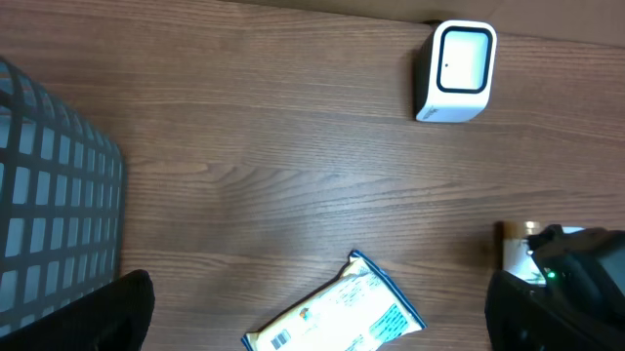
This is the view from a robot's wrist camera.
[request] Distance of pixel column 93, row 172 from camera < 24 centimeters?
1) No
2) Yes
[reply] 1) No
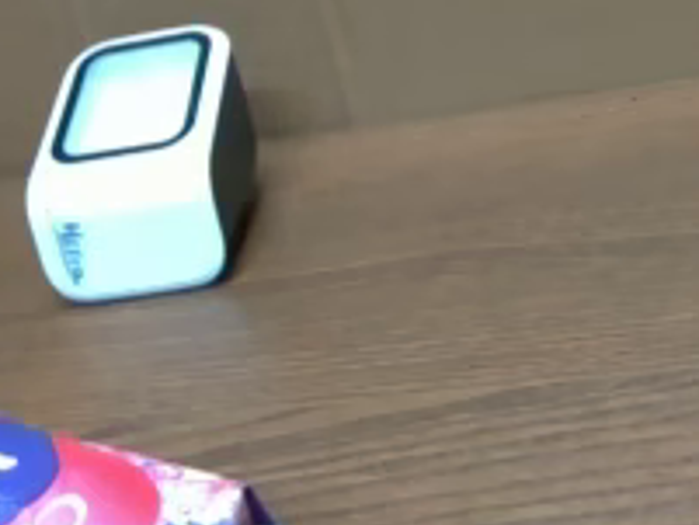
[request] Distance of pixel column 631, row 165 from camera < 30 centimeters?
1) No
2) Yes
[reply] 1) No
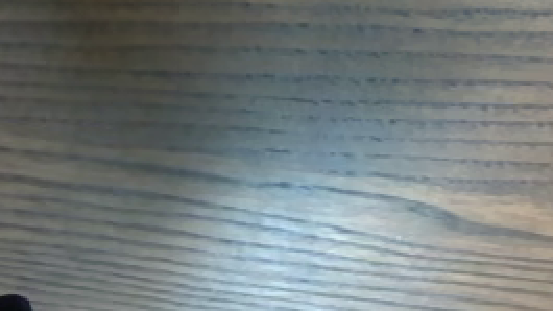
[request] Distance of pixel column 495, row 257 from camera < 32 centimeters?
1) No
2) Yes
[reply] 2) Yes
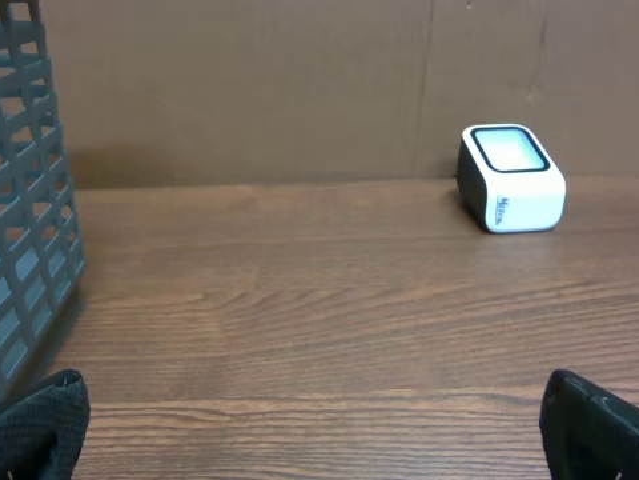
[request] Distance of pixel column 553, row 320 from camera < 18 centimeters?
1) Yes
2) No
[reply] 2) No
